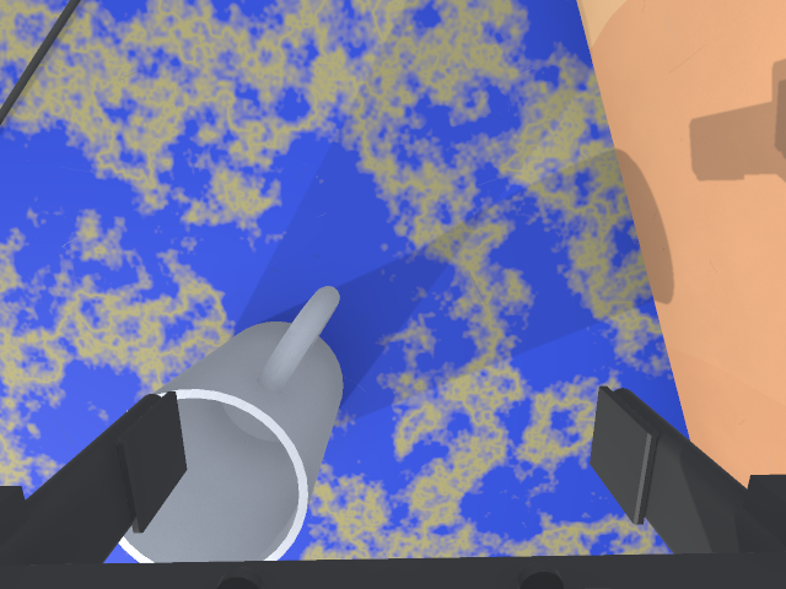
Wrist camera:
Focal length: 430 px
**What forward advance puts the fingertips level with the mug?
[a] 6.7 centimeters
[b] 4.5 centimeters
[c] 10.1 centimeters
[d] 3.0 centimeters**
[c] 10.1 centimeters

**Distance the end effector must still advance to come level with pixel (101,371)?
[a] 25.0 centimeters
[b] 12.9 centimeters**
[b] 12.9 centimeters

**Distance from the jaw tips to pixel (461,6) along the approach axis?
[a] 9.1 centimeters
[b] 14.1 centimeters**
[b] 14.1 centimeters

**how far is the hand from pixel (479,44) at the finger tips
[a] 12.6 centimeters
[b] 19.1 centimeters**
[b] 19.1 centimeters

